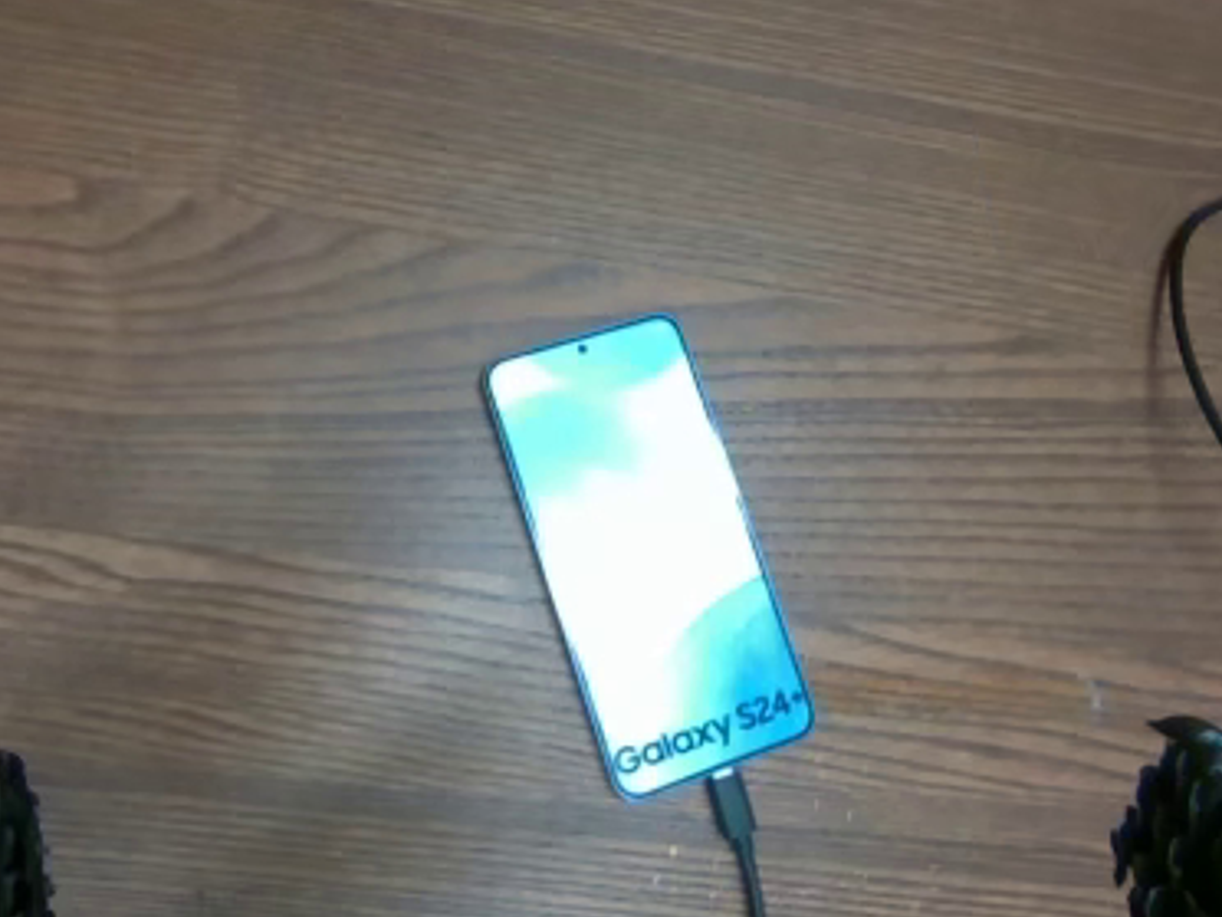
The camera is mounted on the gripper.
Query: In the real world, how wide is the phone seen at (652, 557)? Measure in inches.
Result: I'd put it at 2.9 in.
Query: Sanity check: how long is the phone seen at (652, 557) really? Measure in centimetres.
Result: About 15.7 cm, I think.
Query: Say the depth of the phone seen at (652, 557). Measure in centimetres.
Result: About 37.3 cm from the camera.
